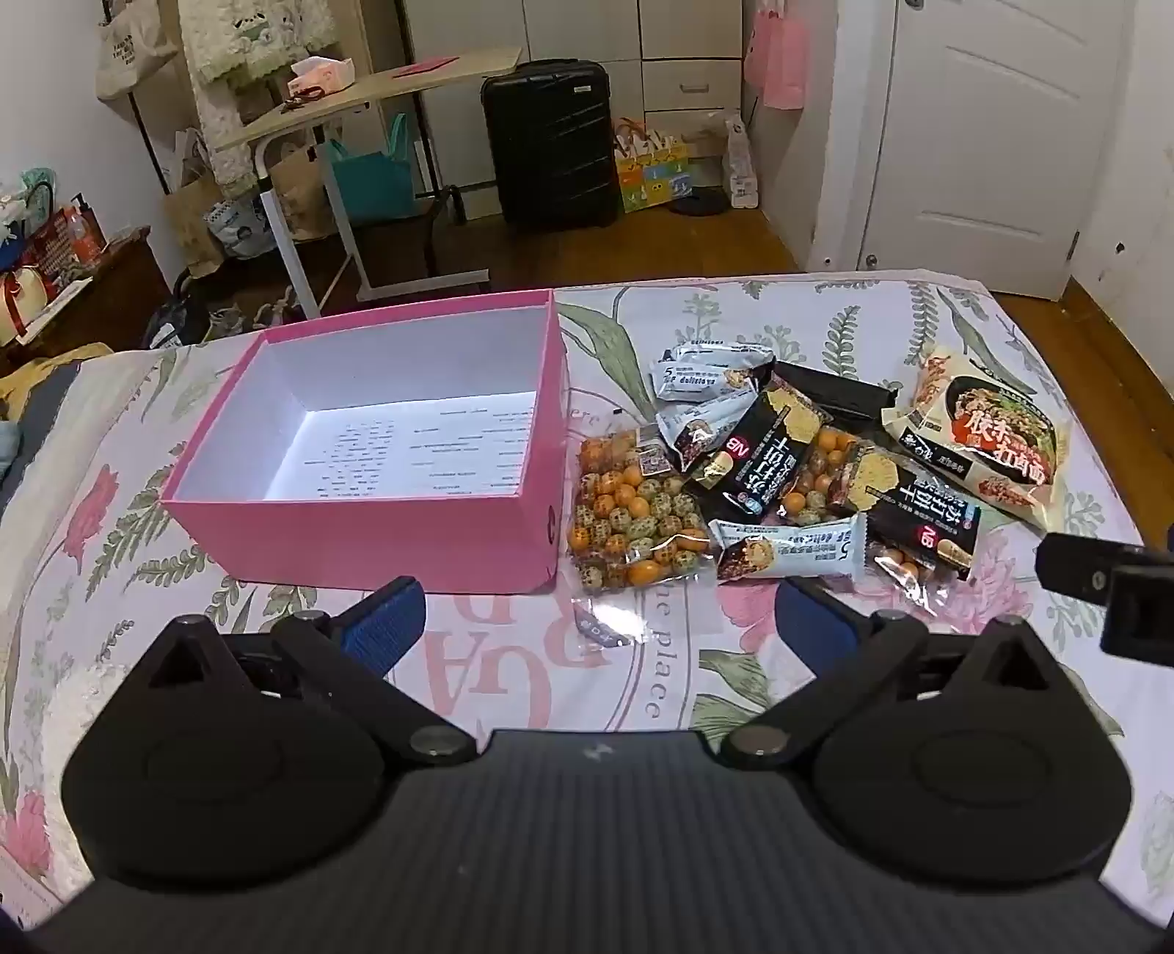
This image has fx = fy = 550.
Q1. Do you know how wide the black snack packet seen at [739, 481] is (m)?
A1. 0.054 meters

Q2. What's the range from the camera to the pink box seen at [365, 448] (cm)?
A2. About 45.6 centimeters.

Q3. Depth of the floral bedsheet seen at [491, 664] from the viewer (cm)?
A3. The camera is 32.1 centimeters from the floral bedsheet seen at [491, 664].

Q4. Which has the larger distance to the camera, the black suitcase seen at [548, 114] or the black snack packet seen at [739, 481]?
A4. The black suitcase is further away.

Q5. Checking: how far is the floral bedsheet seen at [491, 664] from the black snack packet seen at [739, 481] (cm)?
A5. Somewhere around 20.0 centimeters.

